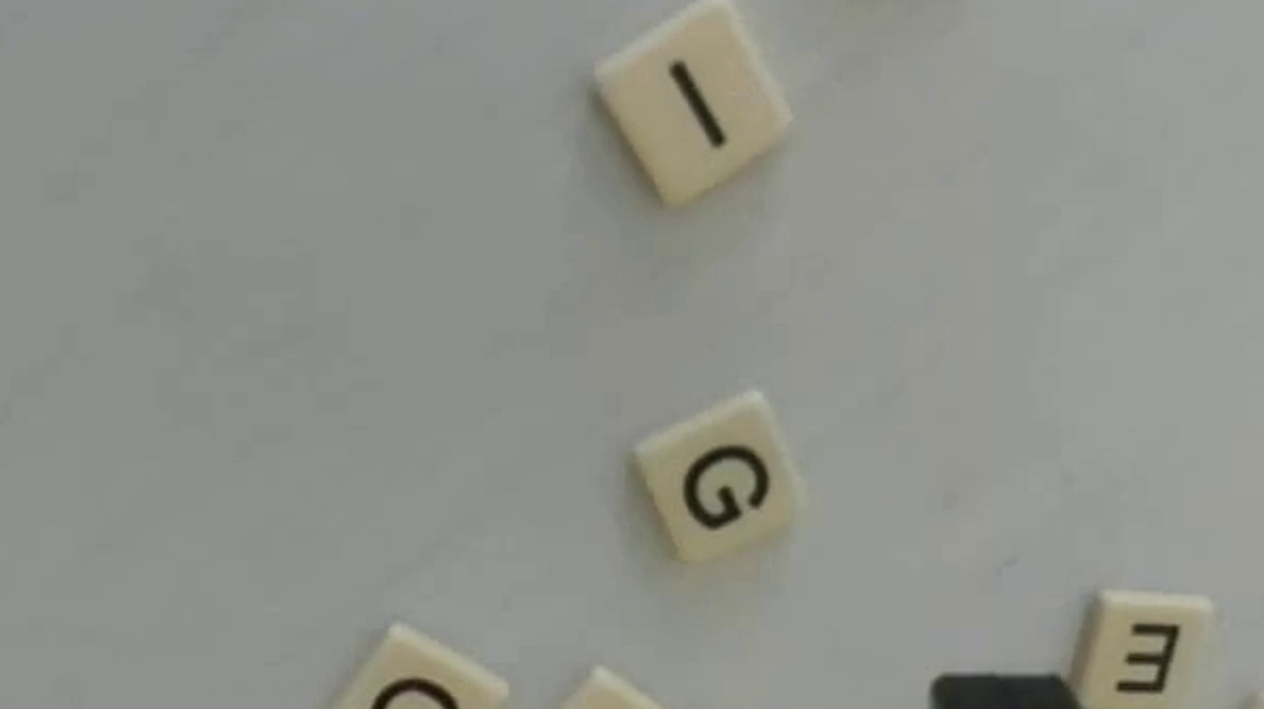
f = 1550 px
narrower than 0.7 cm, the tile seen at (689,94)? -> No.
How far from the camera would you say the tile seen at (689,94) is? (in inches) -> 7.3 in.
